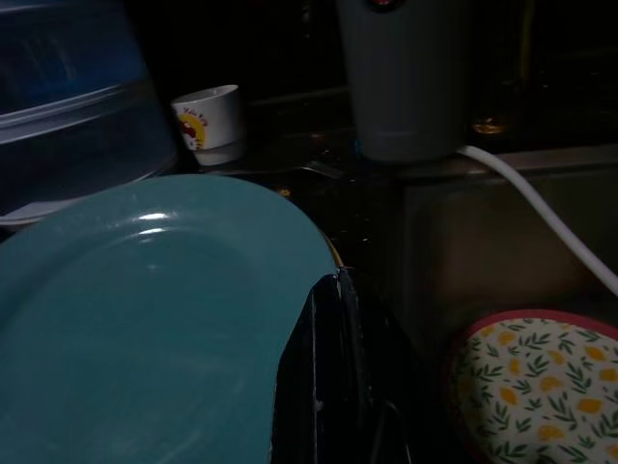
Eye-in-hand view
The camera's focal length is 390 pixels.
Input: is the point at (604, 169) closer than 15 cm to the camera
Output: no
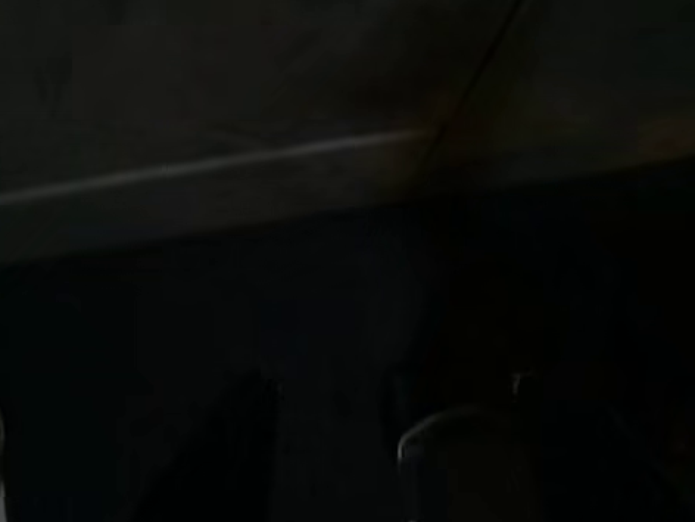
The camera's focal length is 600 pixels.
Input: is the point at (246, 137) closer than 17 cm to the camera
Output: no
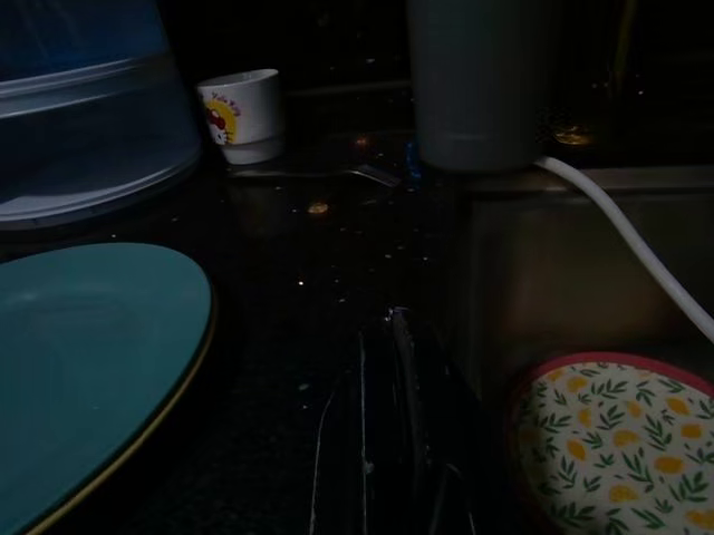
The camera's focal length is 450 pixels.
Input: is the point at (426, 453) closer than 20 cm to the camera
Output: yes
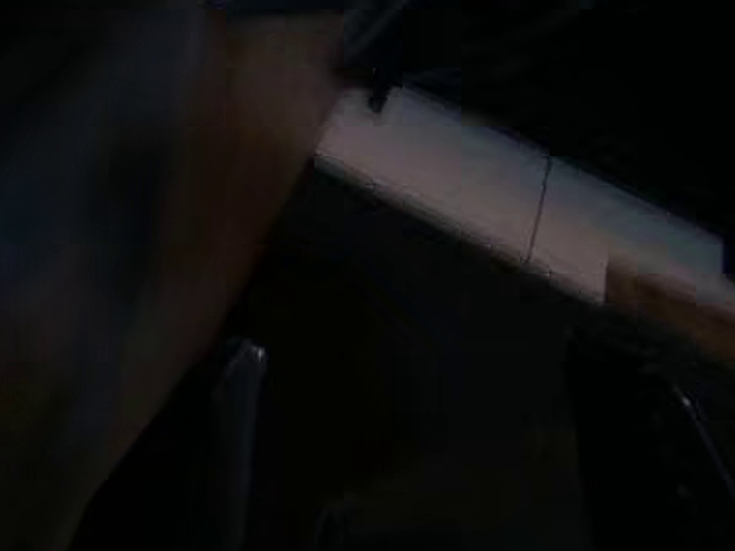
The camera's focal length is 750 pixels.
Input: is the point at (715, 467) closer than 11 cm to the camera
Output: yes
